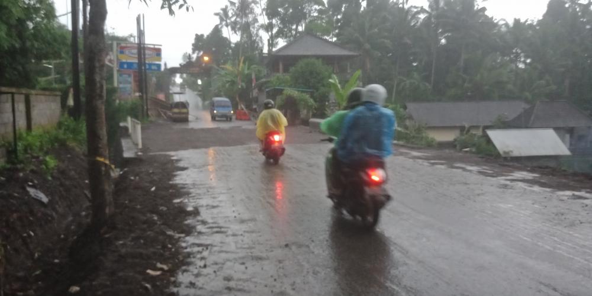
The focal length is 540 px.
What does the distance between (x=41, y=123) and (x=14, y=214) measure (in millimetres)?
7416

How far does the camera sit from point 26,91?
38.0ft

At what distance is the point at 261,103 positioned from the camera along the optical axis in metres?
47.5

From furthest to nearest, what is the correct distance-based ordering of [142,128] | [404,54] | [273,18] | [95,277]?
[273,18]
[404,54]
[142,128]
[95,277]

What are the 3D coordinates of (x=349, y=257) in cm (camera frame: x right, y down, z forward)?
(53, 109, 533)

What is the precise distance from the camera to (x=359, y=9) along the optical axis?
56.1 metres

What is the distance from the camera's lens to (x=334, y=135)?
7172 millimetres

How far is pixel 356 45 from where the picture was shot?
4903 cm

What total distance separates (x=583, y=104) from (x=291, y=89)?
2619cm

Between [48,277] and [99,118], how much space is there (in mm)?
2109

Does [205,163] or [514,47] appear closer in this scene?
[205,163]

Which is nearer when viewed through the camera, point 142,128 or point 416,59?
point 142,128

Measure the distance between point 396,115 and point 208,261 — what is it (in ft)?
97.7

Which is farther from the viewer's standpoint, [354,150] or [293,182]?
[293,182]

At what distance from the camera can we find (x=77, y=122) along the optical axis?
1670 centimetres

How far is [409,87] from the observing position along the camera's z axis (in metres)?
51.3

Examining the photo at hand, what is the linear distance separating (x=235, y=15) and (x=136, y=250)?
68078mm

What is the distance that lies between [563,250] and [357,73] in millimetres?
21883

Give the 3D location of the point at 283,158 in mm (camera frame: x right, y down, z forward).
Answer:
(-322, 275, 14219)

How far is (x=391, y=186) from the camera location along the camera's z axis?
9617 millimetres

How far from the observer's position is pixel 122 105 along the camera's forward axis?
86.2 ft

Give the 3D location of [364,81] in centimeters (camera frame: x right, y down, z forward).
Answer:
(650, -628, 5044)

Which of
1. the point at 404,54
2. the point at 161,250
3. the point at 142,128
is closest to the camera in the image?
the point at 161,250
